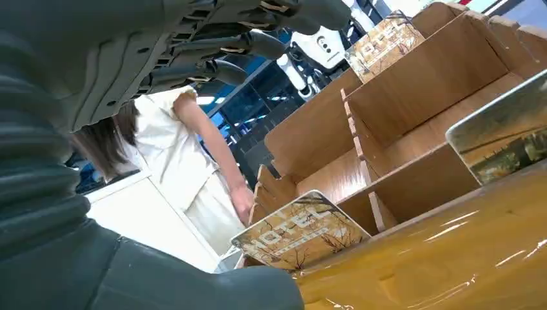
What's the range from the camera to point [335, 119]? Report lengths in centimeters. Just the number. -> 23.6
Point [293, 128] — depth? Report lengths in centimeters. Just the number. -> 24.6
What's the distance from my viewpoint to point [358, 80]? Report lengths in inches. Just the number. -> 8.5
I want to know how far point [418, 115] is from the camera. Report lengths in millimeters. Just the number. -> 195
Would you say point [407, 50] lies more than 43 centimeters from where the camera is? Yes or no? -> no
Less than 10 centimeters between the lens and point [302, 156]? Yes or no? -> no
